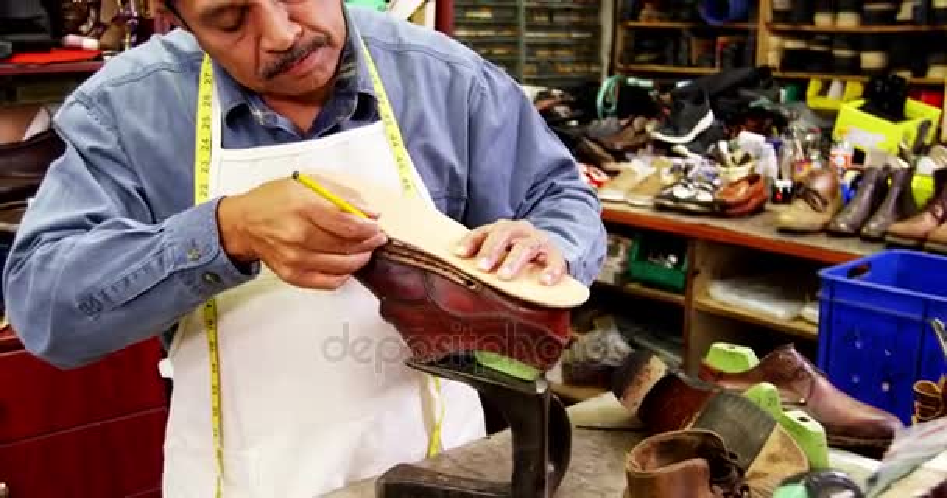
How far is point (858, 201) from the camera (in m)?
2.732
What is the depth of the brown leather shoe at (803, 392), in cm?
131.3
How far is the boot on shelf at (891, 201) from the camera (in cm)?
267.6
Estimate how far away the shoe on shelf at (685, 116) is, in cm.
353.3
